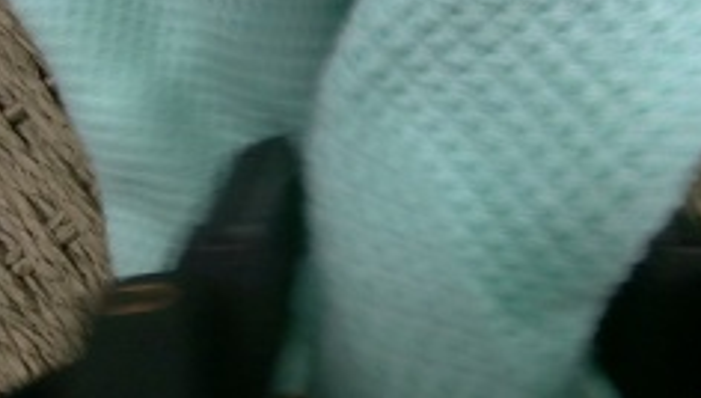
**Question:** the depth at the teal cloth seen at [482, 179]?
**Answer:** 7.1 cm

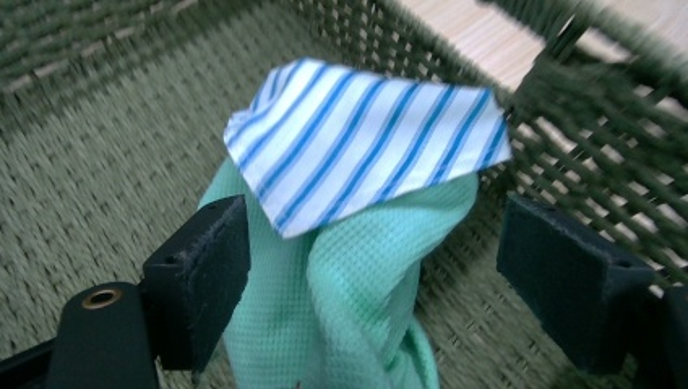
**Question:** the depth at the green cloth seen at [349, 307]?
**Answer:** 11.9 cm

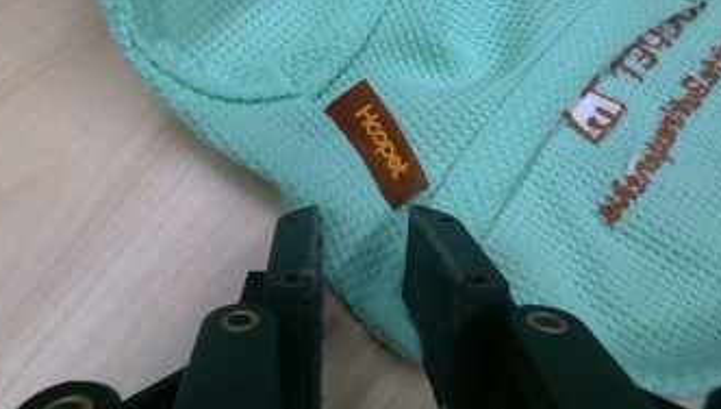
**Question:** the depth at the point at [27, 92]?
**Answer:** 12.1 cm

